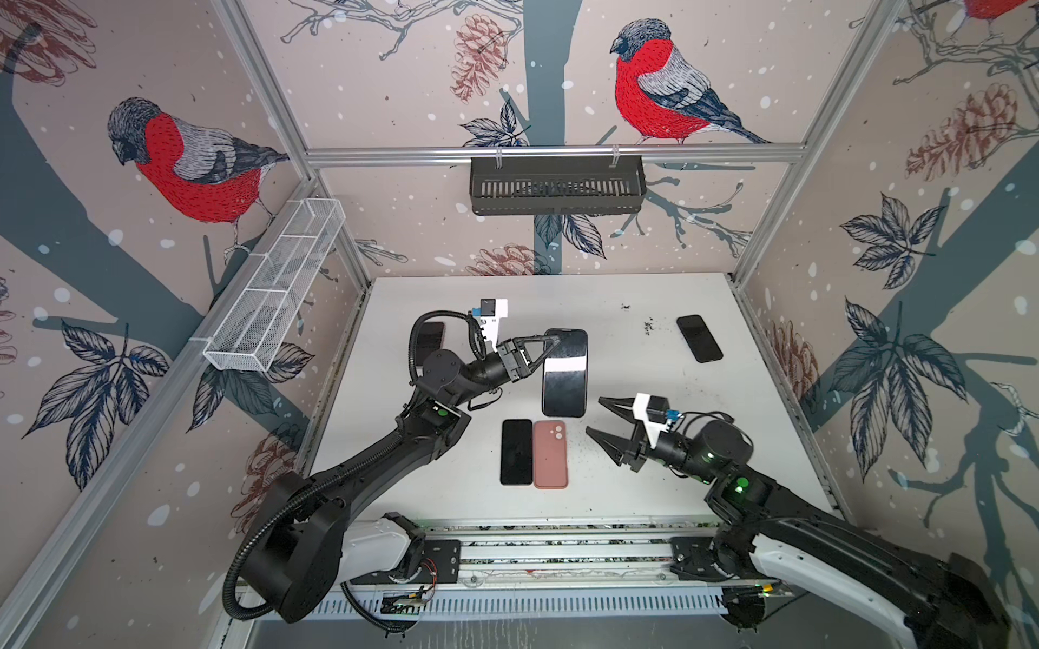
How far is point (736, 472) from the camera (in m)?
0.554
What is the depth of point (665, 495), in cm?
84.4
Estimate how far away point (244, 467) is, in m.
0.774
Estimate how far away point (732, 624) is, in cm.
68.1
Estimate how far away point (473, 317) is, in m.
0.672
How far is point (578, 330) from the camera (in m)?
0.674
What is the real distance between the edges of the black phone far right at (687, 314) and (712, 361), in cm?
15.1
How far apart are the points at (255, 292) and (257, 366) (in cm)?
18.2
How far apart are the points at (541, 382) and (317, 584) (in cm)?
38.7
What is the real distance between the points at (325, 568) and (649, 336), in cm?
90.3
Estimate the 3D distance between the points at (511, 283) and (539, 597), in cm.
84.8
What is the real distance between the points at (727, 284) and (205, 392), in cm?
133.2
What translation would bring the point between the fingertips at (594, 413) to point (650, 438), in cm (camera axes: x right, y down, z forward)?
7.6, 2.1, -7.2
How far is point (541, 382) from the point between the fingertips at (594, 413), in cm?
10.9
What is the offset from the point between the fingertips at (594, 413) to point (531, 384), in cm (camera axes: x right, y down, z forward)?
-10.9, -5.3, -2.0
